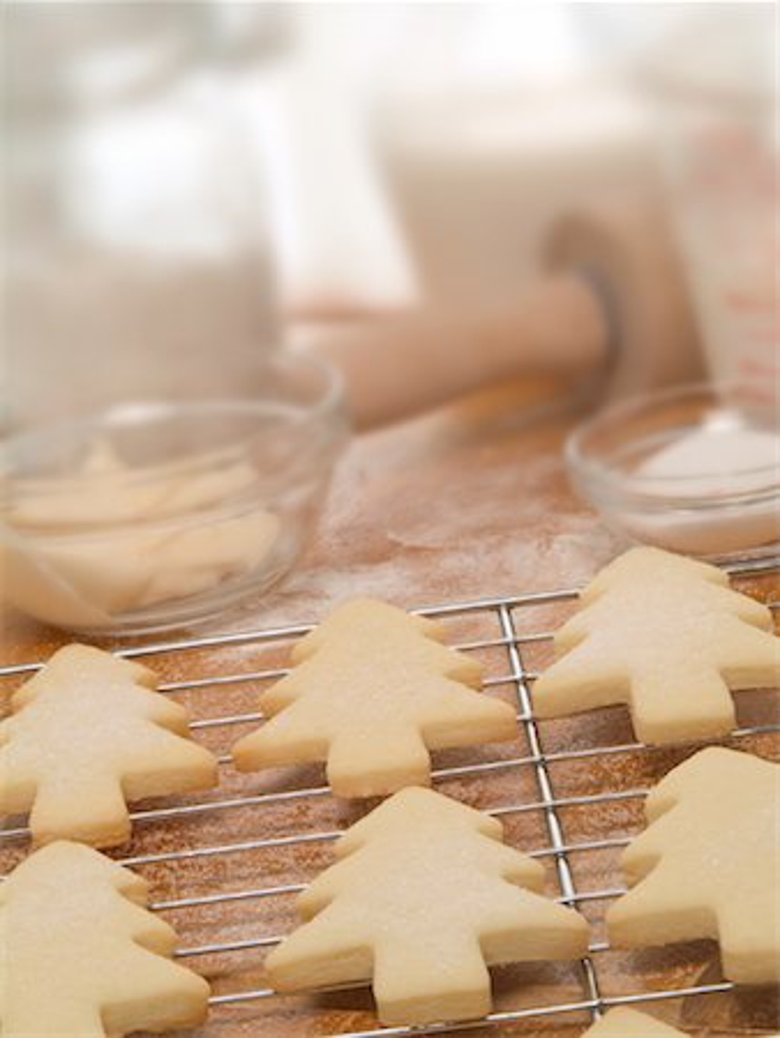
Input: Along its longest axis, how long is the wooden rolling pin handle?
A. 10.3 cm
B. 3.3 cm
C. 4.8 cm
D. 7.0 cm
Output: A.
Input: What's the actual width across the christmas tree cookie @ (x=423, y=912)?
A. 3.8 cm
B. 7.8 cm
C. 5.5 cm
Output: B.
Input: Any idea how wide the wooden rolling pin handle is?
A. 5.7 cm
B. 3.2 cm
Output: B.
Input: Give me the width of the rolling pin, please.
A. 10.8 cm
B. 3.0 cm
C. 5.6 cm
Output: C.
